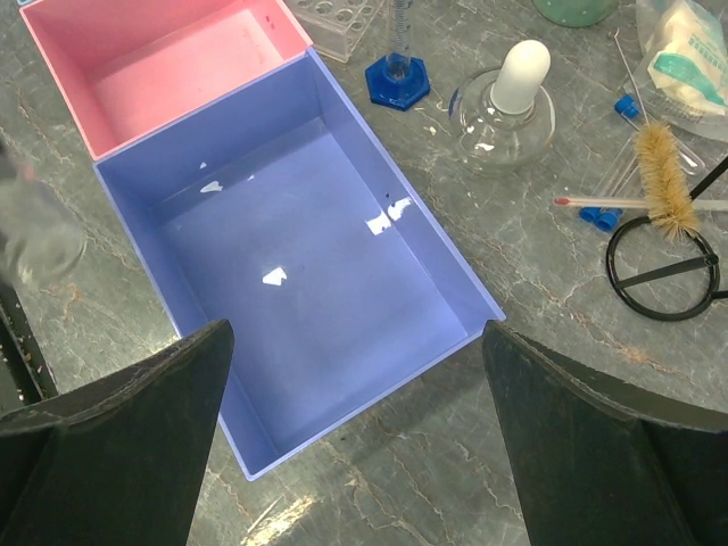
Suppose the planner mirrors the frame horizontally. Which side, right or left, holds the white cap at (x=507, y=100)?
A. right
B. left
B

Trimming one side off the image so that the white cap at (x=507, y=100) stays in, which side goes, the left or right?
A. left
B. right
A

